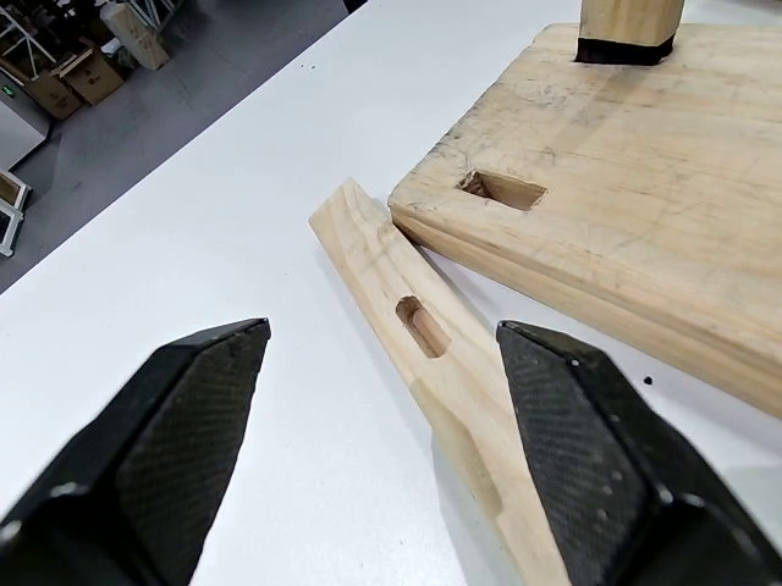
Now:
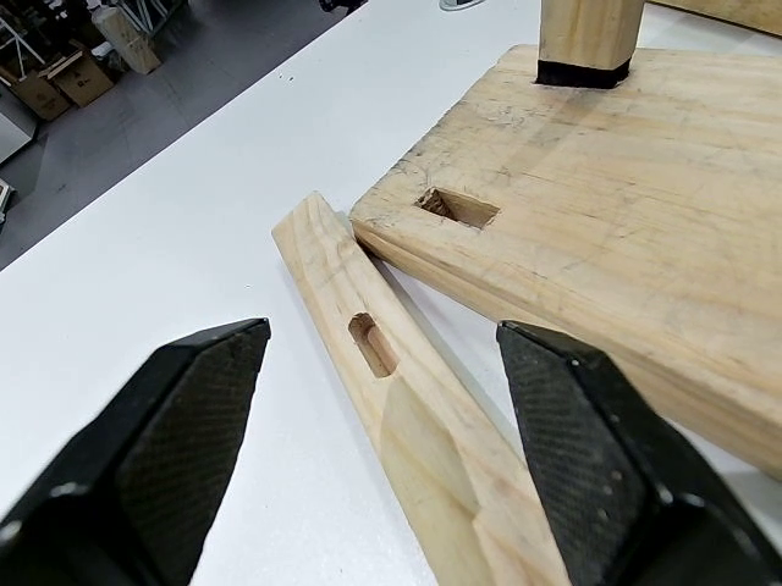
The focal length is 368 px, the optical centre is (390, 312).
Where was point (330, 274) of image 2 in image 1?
[372, 259]
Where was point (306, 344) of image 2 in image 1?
[348, 329]
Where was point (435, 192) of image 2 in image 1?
[476, 174]
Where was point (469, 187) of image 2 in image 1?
[513, 168]
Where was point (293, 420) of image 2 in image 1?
[341, 402]
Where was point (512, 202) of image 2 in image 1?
[559, 181]
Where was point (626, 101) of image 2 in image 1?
[672, 78]
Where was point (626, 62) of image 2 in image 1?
[670, 38]
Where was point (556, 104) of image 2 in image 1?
[598, 82]
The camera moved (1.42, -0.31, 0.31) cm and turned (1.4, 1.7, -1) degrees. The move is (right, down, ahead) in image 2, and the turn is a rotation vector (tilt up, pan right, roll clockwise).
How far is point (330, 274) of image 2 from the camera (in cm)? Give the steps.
Match in image 1: (372, 259)
Lens distortion: small
With the camera's turn undone = (372, 259) rotated by (-1.4, -1.7, 1) degrees = (362, 268)
Shift in x = 362 - 330 = 32 px
Pixels from centre = 362 - 390 = -28 px
Depth = (focal length · move right - pixels from centre · move ahead) / shift = (368 · 1.42 - (-28) · 0.31) / 32 = (522.56 - (-8.68)) / 32 = 531.24 / 32 = 16.6 cm
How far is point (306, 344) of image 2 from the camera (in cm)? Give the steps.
Match in image 1: (348, 329)
Lens distortion: small
With the camera's turn undone = (348, 329) rotated by (-1.4, -1.7, 1) degrees = (336, 337)
Shift in x = 336 - 306 = 30 px
Pixels from centre = 336 - 390 = -54 px
Depth = (focal length · move right - pixels from centre · move ahead) / shift = (368 · 1.42 - (-54) · 0.31) / 30 = (522.56 - (-16.74)) / 30 = 539.3 / 30 = 18.0 cm
